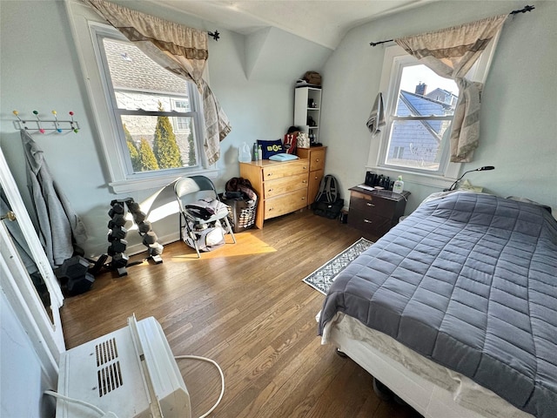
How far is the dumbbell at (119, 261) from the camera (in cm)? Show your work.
Edge pixels: (111, 261), (128, 261)
Actual span: about 16.0 cm
Apparent span = 128 - 111 = 17 px
Focal length: about 230 px
Distance from the camera = focal length * actual span / apparent span = 230 * 16.0 / 17 = 216.5 cm
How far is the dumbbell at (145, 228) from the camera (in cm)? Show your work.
Edge pixels: (138, 229), (152, 227)
Actual span: about 13.5 cm
Apparent span = sqrt((152 - 138)^2 + (229 - 227)^2) = 14 px
Distance from the camera = focal length * actual span / apparent span = 230 * 13.5 / 14 = 221.8 cm
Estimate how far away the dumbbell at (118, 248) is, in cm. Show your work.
Edge pixels: (107, 248), (126, 248)
Actual span: about 17.2 cm
Apparent span = 126 - 107 = 19 px
Distance from the camera = focal length * actual span / apparent span = 230 * 17.2 / 19 = 208.2 cm
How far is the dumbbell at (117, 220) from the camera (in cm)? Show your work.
Edge pixels: (108, 222), (125, 222)
Actual span: about 15.6 cm
Apparent span = 125 - 108 = 17 px
Distance from the camera = focal length * actual span / apparent span = 230 * 15.6 / 17 = 211.1 cm
